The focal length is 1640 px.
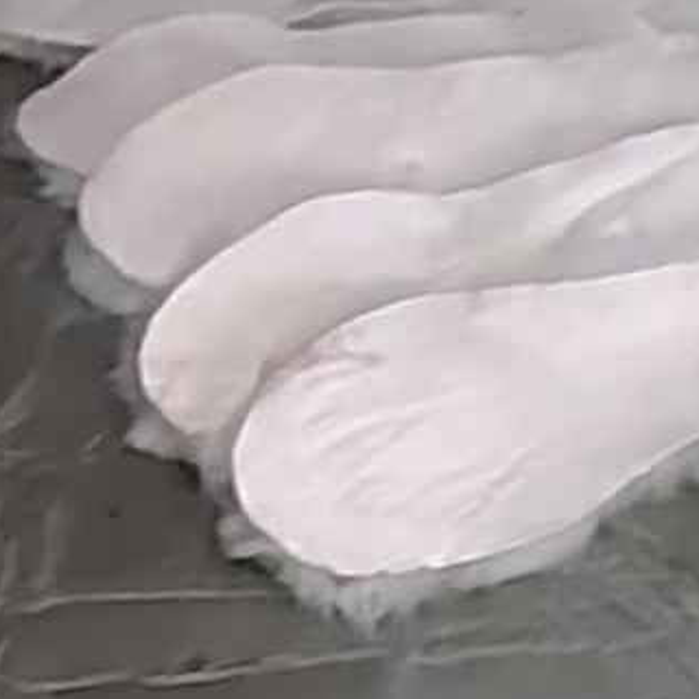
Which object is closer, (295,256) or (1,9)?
(295,256)

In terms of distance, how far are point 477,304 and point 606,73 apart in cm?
13.6

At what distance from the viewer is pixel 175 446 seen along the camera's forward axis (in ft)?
1.74

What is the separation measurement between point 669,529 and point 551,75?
0.20 meters

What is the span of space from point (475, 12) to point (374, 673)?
329 mm

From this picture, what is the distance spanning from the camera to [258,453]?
0.51 m

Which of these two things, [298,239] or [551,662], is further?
[298,239]

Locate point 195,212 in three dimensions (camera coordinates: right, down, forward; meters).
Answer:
(-0.055, -0.049, 0.582)

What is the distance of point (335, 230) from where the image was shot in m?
0.58

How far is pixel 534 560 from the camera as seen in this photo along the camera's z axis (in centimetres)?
51.7

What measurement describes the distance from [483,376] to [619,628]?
92mm

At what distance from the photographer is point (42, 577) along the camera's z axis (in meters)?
0.49

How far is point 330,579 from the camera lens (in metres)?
0.50

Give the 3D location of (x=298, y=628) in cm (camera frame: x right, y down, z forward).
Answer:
(-1.5, 8.3, 49.2)

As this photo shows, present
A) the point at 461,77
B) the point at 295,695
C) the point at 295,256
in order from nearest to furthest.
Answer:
1. the point at 295,695
2. the point at 295,256
3. the point at 461,77

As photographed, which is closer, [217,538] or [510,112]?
[217,538]

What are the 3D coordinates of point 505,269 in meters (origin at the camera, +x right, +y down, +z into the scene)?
(0.057, -0.029, 0.594)

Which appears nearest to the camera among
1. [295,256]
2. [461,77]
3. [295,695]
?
[295,695]

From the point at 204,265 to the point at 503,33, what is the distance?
219 millimetres

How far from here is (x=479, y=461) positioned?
526mm

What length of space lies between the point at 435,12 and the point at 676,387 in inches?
9.03

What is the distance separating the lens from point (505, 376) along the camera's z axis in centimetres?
54.4

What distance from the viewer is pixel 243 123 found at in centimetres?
59.6
